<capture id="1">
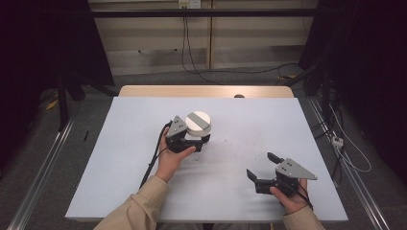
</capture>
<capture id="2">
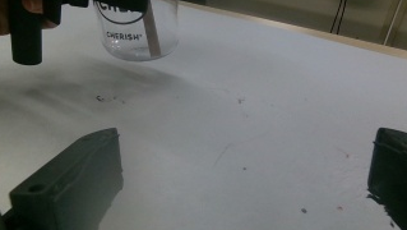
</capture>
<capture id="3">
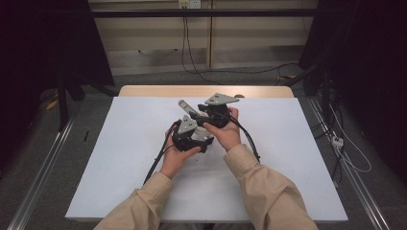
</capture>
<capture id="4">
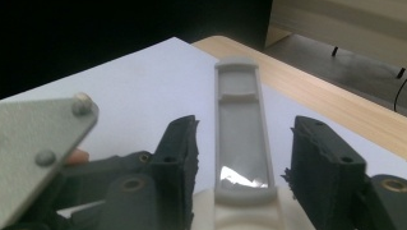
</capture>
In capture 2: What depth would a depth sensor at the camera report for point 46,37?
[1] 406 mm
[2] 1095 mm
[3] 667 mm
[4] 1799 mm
[1] 406 mm
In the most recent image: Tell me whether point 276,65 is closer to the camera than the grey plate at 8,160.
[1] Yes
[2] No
[2] No
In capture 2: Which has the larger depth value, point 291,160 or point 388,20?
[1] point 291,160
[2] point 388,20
[2] point 388,20
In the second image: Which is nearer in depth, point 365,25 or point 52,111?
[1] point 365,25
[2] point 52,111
[2] point 52,111
